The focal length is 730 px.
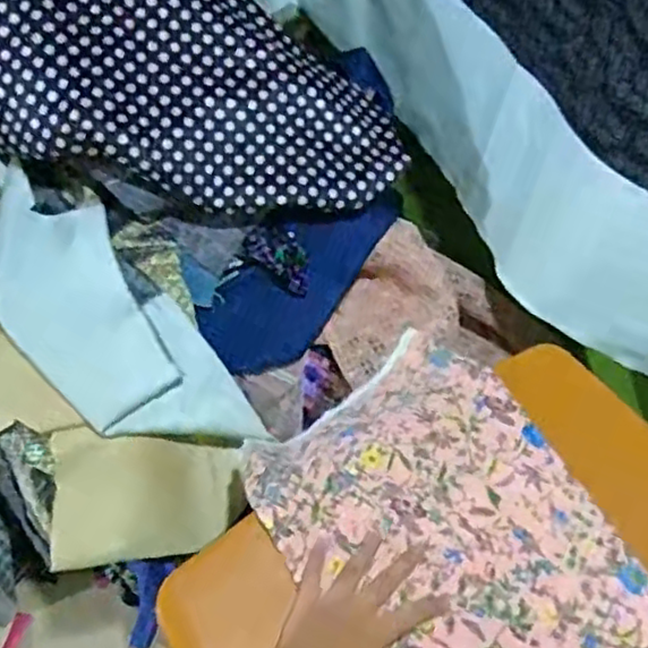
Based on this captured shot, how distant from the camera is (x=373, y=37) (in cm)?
110.9

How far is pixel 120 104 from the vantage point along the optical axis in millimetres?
762

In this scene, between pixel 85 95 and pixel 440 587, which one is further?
pixel 85 95

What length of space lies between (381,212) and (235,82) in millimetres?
223

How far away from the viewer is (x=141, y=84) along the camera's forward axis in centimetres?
78.0

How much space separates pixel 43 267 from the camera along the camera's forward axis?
0.846m

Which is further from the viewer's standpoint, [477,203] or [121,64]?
[477,203]

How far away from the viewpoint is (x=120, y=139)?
0.760 metres

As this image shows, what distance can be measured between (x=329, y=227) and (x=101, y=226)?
26.7cm

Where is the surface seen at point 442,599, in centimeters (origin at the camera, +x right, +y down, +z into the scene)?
(9.5, 22.2, 59.0)

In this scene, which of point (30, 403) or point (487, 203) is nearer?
point (30, 403)

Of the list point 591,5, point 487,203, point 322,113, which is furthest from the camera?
point 487,203

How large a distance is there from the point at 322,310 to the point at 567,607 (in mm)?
417

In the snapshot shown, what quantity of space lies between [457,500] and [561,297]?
33.2cm

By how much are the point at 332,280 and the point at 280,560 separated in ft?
1.205

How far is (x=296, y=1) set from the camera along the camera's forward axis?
1171mm

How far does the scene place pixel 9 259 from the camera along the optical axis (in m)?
0.835

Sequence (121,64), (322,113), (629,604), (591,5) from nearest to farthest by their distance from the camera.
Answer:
(629,604), (591,5), (121,64), (322,113)

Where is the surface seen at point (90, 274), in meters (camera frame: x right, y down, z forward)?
(-0.275, -0.058, 0.845)

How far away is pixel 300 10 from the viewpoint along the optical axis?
1.169 metres

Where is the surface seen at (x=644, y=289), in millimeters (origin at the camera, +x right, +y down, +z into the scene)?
(343, -37, 795)

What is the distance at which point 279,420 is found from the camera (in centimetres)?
88.3

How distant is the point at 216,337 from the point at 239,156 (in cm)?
20.8
